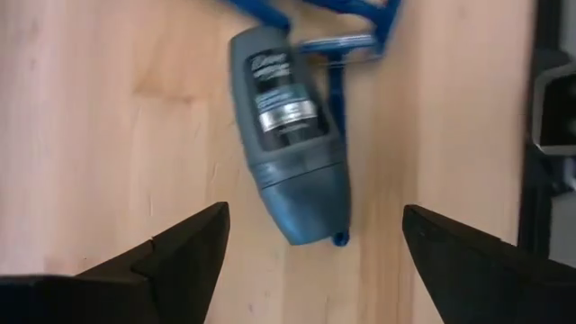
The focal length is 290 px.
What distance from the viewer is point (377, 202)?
17.3 centimetres

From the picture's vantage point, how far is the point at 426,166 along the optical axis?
6.88 inches

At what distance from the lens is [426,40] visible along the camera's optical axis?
0.174 metres

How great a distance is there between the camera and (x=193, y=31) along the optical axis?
0.167 meters

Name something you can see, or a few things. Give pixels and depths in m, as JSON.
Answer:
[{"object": "grey tube", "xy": [288, 135], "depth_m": 0.135}]

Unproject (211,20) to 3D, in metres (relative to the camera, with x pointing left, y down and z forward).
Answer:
(0.045, -0.084, 0.168)

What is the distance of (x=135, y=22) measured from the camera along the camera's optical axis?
166 millimetres

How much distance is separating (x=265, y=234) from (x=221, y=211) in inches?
3.04

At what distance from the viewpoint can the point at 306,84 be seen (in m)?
0.142

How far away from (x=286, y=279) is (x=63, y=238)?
0.131 metres

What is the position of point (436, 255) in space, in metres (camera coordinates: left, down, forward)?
(-0.043, 0.027, 0.086)

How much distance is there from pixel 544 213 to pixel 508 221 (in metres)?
0.024

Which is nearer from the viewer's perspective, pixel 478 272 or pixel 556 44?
pixel 478 272

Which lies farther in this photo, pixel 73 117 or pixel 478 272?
pixel 73 117

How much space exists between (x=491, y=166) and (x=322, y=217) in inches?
4.64

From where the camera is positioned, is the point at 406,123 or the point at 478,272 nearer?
the point at 478,272

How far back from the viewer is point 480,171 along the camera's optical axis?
0.177m

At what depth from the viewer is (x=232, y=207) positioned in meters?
0.169
